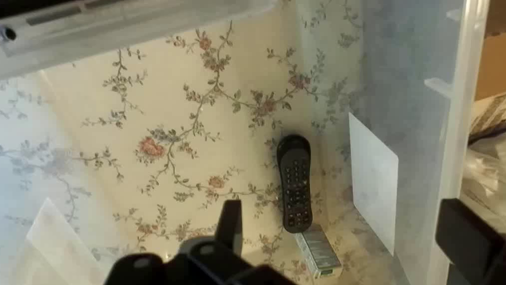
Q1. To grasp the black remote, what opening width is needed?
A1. A grasp on the black remote requires a jaw opening of about 1.7 inches.

